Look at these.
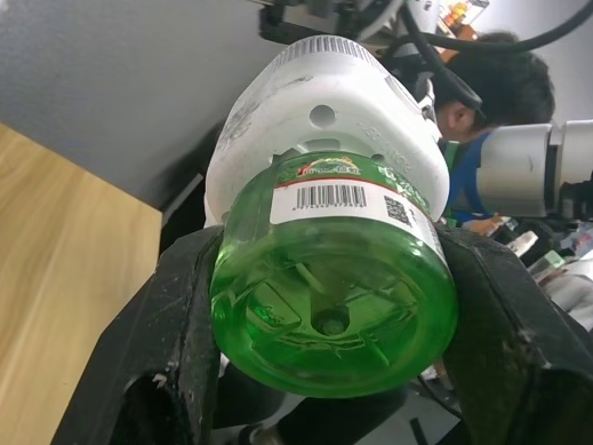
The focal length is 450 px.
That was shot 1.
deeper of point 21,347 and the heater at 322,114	Point 21,347.
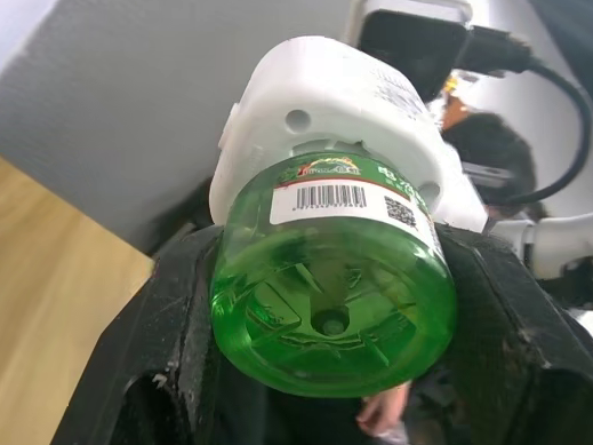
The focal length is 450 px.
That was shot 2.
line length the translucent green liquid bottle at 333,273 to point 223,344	2.5 cm.
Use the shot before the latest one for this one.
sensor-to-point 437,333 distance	8.0 cm.
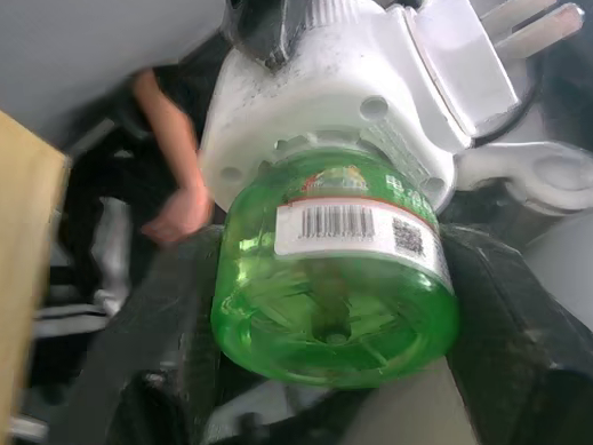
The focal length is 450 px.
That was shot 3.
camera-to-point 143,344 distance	6.3 cm.
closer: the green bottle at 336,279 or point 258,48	The green bottle at 336,279.
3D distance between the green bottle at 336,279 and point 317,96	4.1 cm.
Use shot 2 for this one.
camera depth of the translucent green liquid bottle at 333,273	7.5 cm.
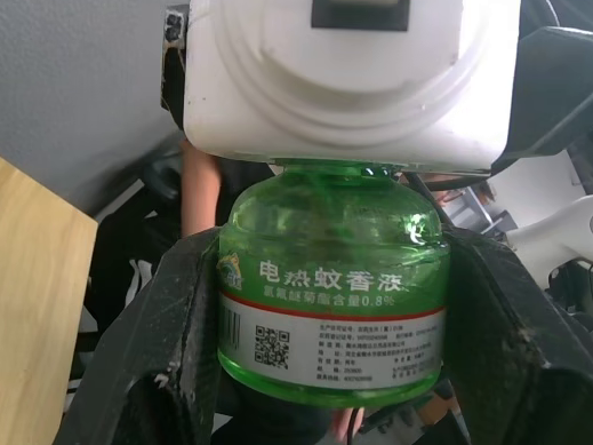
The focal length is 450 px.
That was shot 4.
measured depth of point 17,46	62.4 cm.
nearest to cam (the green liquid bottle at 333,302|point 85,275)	The green liquid bottle at 333,302.
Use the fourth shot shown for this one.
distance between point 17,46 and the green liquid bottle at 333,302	73.6 cm.
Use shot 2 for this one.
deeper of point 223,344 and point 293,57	Point 293,57.
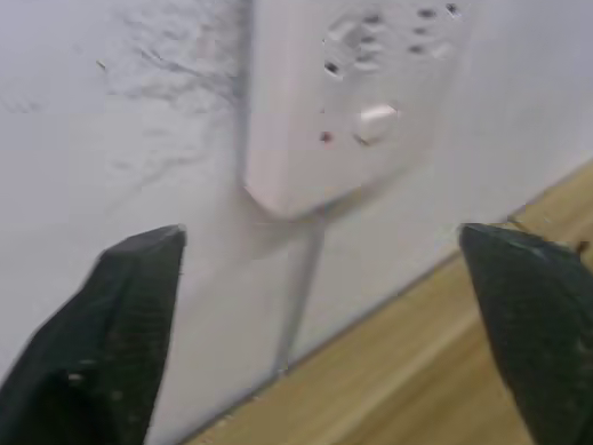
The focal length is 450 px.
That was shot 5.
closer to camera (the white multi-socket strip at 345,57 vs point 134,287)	Point 134,287.
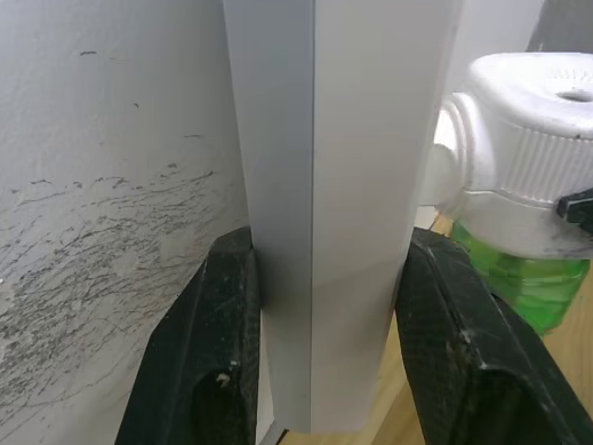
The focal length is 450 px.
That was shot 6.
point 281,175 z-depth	7.0 cm.
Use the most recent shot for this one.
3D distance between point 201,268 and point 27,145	3.8 cm.
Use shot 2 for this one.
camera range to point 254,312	8.0 cm.
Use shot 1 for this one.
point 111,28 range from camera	66.5 cm.
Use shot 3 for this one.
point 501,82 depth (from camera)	10.7 cm.
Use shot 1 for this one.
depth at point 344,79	10.1 cm.
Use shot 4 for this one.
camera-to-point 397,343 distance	7.3 cm.
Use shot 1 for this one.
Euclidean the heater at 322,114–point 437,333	5.2 cm.
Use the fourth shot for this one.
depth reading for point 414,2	6.1 cm.
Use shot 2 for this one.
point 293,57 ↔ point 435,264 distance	6.4 cm.
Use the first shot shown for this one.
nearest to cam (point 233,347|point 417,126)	Point 233,347.
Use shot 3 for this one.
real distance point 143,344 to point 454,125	7.8 cm.
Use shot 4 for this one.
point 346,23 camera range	6.0 cm.
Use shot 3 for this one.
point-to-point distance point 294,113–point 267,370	5.1 cm.
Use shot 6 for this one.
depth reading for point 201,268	7.8 cm.
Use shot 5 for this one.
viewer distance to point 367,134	17.4 cm.
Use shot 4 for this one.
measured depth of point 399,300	7.3 cm.
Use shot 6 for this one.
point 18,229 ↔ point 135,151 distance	2.8 cm.
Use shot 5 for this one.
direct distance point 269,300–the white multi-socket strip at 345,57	16.4 cm.
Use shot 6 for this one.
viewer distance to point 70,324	10.8 cm.
